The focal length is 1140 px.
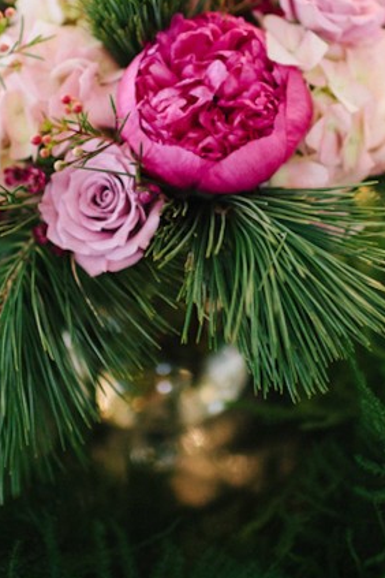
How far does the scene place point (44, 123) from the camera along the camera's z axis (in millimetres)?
540

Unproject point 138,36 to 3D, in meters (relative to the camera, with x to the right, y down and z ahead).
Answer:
(-0.03, -0.13, 0.59)

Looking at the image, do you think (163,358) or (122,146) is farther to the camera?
(163,358)

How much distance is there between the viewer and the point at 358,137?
0.58m

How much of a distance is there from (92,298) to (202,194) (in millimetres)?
76

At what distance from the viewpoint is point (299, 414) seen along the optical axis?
0.69 meters

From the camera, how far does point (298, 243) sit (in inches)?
21.6

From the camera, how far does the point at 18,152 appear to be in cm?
58

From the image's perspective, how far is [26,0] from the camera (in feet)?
1.99

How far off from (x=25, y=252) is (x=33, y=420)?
8cm

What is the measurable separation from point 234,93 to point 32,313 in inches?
5.8

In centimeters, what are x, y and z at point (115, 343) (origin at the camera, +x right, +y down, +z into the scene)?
(-4, 3, 58)

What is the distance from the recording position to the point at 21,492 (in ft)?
2.15

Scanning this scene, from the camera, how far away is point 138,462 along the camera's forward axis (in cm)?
70

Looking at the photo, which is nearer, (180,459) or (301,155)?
(301,155)

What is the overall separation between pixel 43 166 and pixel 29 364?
4.1 inches

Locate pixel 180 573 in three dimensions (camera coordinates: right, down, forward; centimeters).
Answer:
(-1, 14, 58)

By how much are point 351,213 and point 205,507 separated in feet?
0.72

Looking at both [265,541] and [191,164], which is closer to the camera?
[191,164]

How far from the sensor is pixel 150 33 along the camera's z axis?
592 mm

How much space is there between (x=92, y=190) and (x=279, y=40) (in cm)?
12
